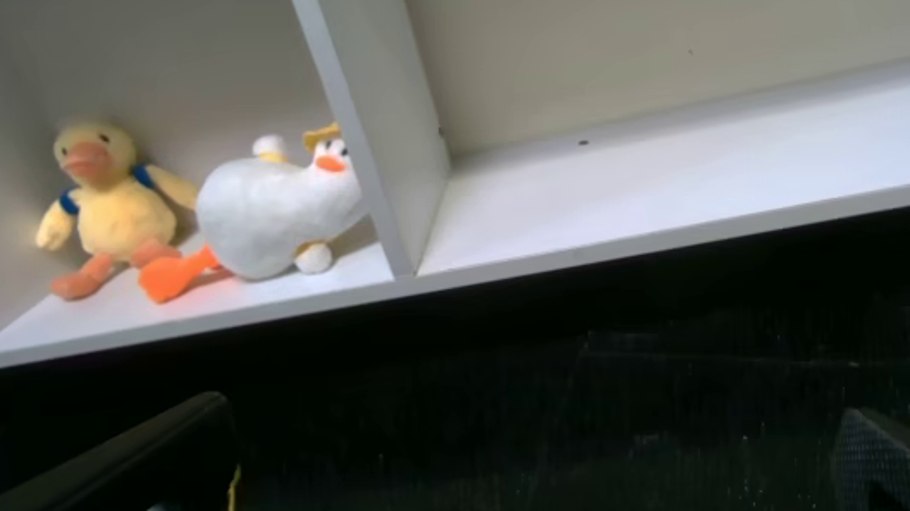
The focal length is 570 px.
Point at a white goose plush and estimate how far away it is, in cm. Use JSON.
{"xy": [270, 214], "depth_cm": 33.4}
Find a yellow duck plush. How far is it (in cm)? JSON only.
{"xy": [104, 205], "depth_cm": 41.7}
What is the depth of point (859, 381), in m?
0.297
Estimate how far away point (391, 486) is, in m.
0.311
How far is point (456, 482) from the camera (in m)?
0.302
